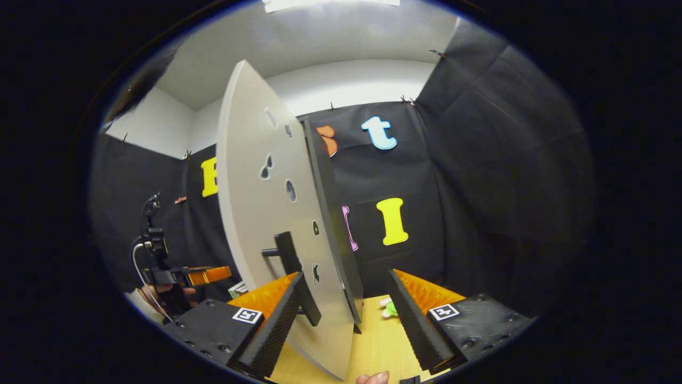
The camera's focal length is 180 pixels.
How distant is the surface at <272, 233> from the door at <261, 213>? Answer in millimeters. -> roughly 30 millimeters
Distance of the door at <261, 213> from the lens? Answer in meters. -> roughly 0.176 meters
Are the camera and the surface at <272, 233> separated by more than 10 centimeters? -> yes
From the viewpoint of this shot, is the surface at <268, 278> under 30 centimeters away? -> yes
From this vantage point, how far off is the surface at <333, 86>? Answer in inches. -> roughly 43.7 inches
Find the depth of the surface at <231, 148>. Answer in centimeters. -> roughly 14.1 centimeters
